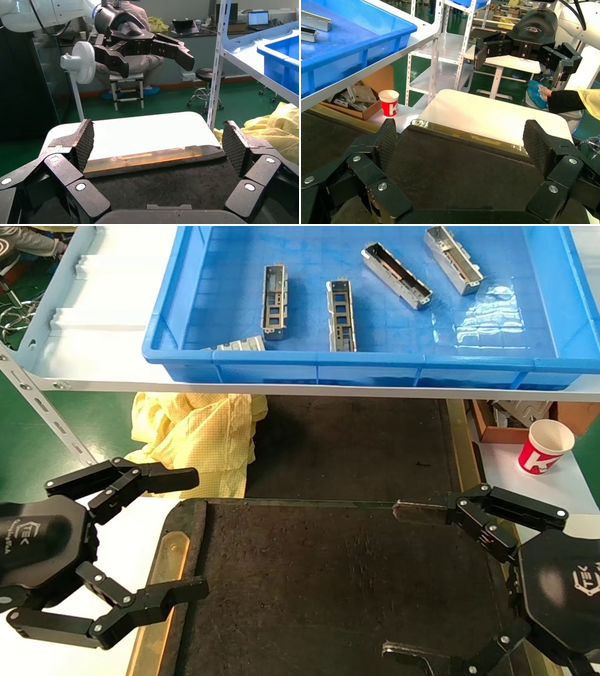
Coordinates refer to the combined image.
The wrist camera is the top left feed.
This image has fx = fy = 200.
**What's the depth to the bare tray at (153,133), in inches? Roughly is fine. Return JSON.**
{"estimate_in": 28}

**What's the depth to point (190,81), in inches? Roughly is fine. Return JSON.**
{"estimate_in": 112}

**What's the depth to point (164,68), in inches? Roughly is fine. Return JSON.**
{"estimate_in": 106}

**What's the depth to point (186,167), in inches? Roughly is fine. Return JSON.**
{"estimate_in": 22}

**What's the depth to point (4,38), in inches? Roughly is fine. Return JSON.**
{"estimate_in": 56}

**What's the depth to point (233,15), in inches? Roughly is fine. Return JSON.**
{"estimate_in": 101}

